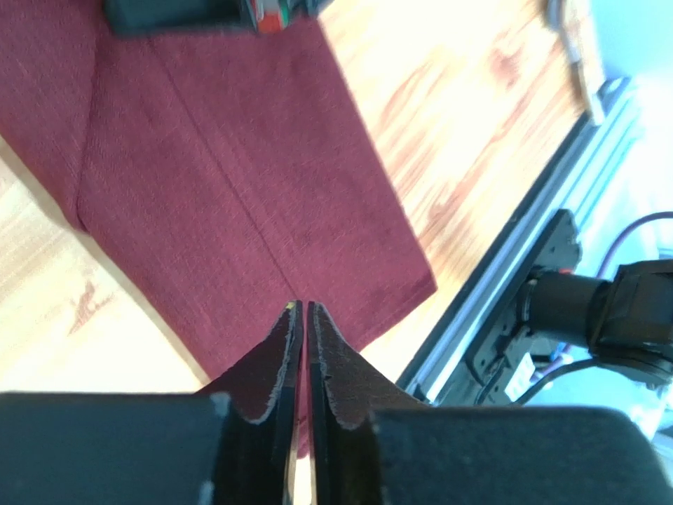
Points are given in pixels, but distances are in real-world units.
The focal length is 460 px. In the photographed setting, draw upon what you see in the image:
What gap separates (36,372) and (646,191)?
702 millimetres

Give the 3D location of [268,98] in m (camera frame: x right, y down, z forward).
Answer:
(-0.037, -0.083, 0.243)

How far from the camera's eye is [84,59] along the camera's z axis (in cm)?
18.2

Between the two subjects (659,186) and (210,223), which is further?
(659,186)

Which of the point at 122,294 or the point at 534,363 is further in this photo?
the point at 534,363

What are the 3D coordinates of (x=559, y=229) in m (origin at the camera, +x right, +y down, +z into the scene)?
(0.218, -0.023, 0.461)

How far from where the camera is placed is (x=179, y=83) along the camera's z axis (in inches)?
8.30

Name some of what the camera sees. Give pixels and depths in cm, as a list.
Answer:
- cloth (242,179): 23.8 cm

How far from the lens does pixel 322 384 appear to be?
8.4 cm

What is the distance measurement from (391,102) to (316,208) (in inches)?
3.63

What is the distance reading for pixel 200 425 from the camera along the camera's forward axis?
3.1 centimetres

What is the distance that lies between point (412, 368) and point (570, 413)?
0.340m

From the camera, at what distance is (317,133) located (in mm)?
267

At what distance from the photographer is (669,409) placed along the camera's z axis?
2.637ft

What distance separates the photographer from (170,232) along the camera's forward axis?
0.706 feet

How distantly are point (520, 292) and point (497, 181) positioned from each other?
0.106 meters

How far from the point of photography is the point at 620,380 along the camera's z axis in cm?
65.8

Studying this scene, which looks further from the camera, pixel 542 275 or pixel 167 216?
pixel 542 275
